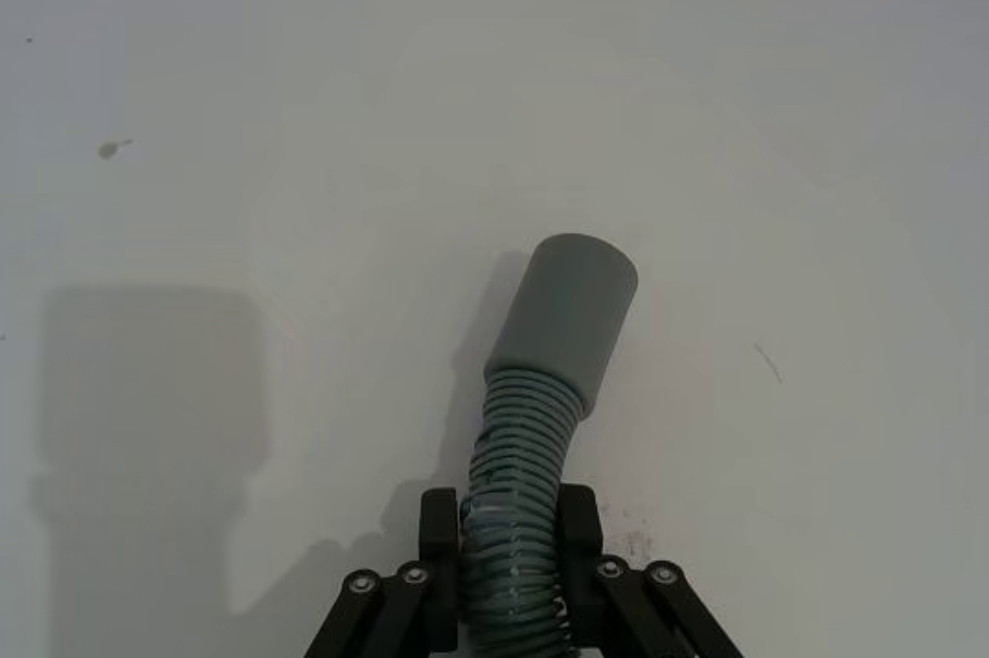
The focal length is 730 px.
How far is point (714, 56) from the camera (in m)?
0.215
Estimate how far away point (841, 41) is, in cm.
22.5
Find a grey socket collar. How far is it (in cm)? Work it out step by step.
Location: (561, 318)
Opposite edges: (515, 298), (617, 340)
Span in the image = √((617 − 515)² + (340 − 298)²) = 110 px
Real span ≈ 2.6 cm
Distance = focal length × real span / span in the image = 730 × 2.6 / 110 = 17.3 cm
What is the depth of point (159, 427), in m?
0.155
